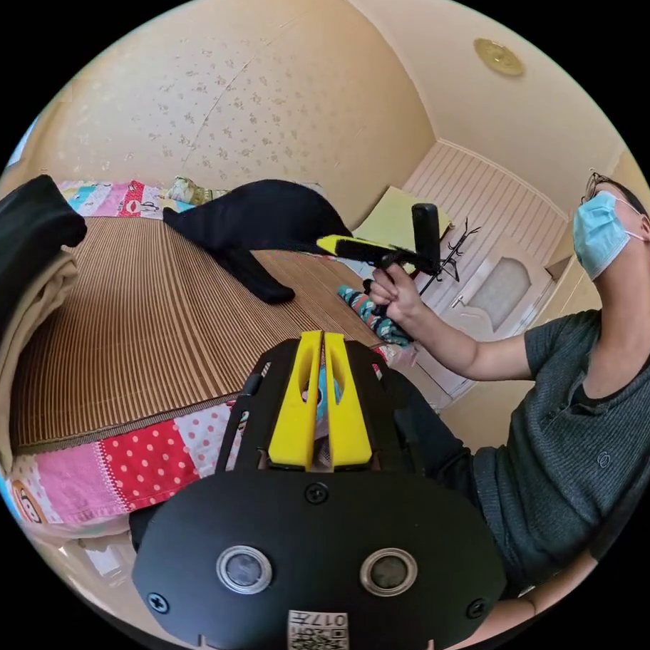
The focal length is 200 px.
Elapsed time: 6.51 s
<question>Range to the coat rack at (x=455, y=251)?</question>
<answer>208.0 centimeters</answer>
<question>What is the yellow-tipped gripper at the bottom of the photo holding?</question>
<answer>Nothing</answer>
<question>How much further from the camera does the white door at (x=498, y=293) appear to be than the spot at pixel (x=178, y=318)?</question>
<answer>161.9 centimeters</answer>
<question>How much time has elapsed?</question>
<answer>6.51 s</answer>
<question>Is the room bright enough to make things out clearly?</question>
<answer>Yes, the room is well lit and most things are easy to see.</answer>
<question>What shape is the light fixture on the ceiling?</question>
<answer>Round</answer>
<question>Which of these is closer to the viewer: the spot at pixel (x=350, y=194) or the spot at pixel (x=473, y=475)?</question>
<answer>the spot at pixel (x=473, y=475)</answer>
